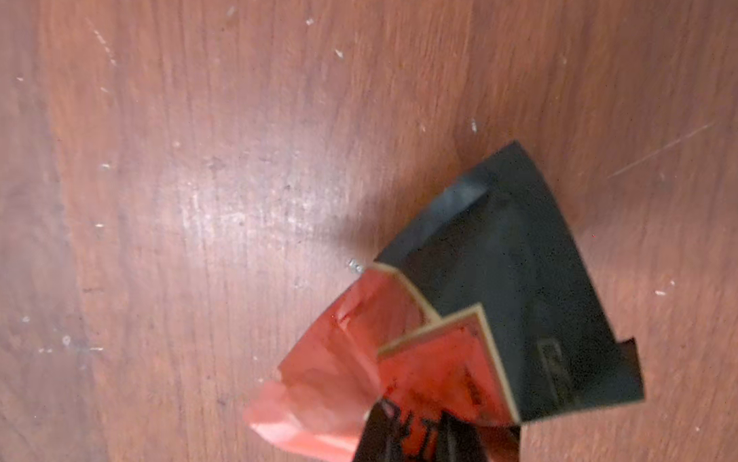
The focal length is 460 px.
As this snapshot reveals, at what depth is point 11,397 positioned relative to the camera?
18.0cm

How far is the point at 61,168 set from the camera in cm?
13.8

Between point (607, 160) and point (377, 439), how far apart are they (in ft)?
0.264

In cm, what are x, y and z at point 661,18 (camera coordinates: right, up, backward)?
(6.8, 4.6, -9.3)

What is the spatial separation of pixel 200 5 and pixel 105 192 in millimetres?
58

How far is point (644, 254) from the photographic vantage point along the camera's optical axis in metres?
0.117

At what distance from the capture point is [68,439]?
0.185 m

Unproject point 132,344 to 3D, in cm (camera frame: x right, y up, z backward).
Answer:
(-7.3, -3.2, -16.1)

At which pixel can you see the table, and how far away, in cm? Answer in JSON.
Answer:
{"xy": [73, 122], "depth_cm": 13.1}

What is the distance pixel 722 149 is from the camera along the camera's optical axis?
4.05 inches

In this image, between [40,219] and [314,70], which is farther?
[40,219]

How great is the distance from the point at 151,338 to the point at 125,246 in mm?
30

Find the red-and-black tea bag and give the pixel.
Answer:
(469, 334)

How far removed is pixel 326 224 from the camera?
5.12 inches

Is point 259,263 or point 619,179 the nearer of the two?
point 619,179

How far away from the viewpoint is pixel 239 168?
128 millimetres

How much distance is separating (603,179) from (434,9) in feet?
0.192

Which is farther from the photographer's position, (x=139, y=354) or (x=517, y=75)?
(x=139, y=354)

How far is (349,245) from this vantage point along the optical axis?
0.431 feet
